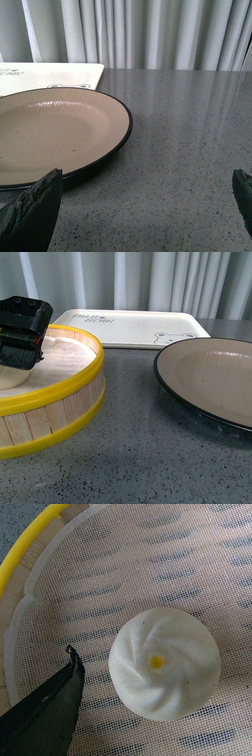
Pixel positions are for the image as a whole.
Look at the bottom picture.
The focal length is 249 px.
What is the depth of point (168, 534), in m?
0.168
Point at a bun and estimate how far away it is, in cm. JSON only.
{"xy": [165, 672], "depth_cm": 10.9}
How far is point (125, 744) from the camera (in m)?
0.136
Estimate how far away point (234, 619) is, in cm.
15.1
